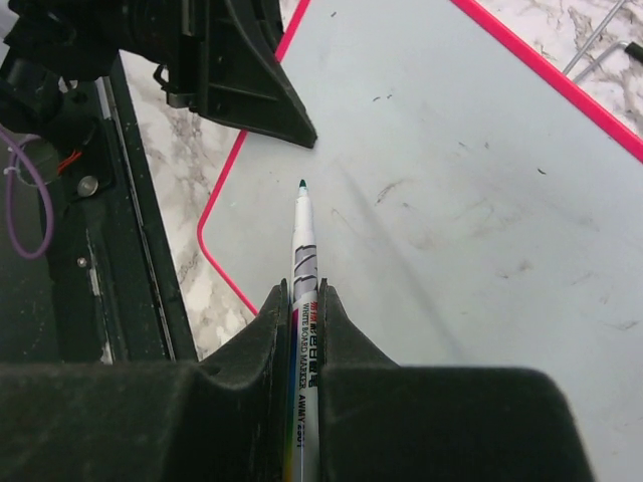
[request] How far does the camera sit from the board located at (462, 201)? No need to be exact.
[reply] Its depth is about 22 cm.
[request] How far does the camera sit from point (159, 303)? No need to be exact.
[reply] Its depth is about 45 cm.
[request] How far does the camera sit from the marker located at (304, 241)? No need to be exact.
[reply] Its depth is about 15 cm.
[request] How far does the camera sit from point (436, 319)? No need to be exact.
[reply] Its depth is about 25 cm.
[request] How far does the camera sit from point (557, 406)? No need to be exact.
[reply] Its depth is about 4 cm.
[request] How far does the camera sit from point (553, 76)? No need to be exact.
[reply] Its depth is about 18 cm.
